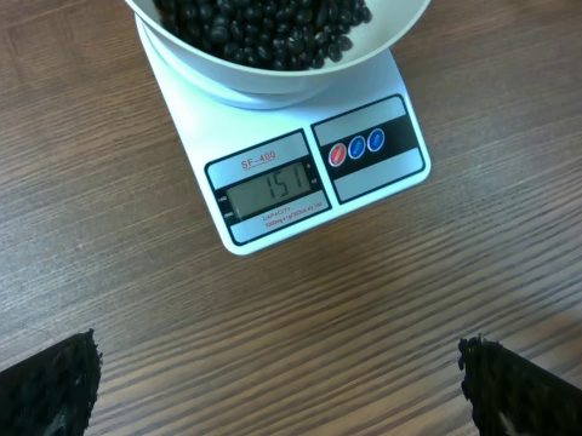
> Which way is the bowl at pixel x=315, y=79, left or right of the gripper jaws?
right
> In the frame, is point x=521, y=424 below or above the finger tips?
below
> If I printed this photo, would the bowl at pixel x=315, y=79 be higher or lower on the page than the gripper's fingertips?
higher
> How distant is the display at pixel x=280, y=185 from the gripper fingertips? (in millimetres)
166
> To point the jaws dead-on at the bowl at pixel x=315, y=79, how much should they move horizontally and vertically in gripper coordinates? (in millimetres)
12 right, 50 up
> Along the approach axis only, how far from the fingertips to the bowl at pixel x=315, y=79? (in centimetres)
12.3
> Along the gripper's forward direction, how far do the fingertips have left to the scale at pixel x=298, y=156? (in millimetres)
174
